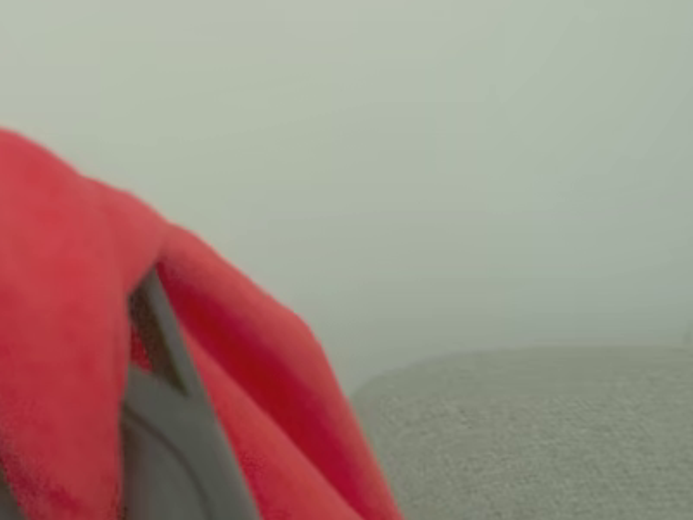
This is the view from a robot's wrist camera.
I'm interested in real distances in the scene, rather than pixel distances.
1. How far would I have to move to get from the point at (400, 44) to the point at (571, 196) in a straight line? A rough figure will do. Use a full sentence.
The direct distance between the point at (400, 44) and the point at (571, 196) works out to 189 millimeters.
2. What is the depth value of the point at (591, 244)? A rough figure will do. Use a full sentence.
The distance between the lens and the point at (591, 244) is 794 millimeters.
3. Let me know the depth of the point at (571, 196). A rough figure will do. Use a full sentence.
Measured from the camera, the point at (571, 196) is 772 millimeters away.
